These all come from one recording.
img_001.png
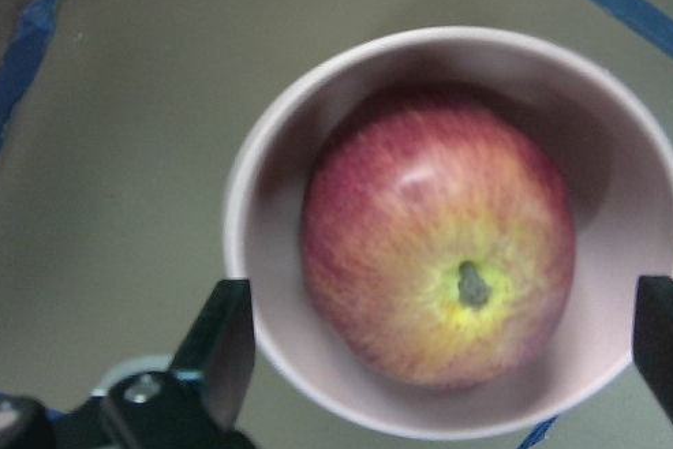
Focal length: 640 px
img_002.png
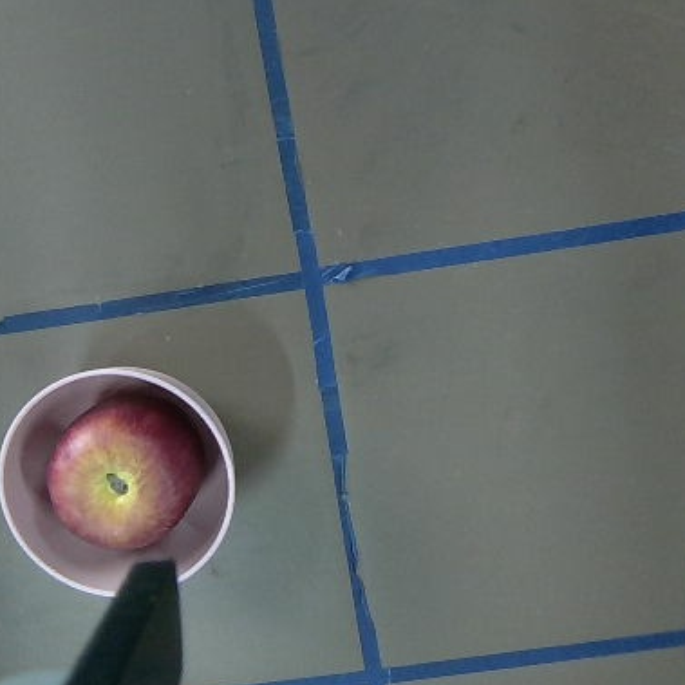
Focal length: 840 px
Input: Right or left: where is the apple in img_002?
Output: left
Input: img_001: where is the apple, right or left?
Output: right
